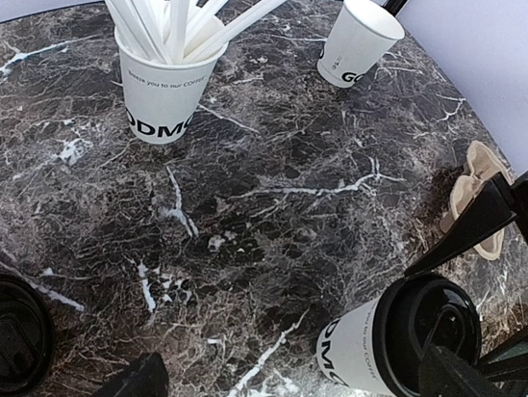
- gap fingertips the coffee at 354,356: 12.0 cm
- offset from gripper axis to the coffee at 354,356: 4.1 cm to the right, 8.6 cm down
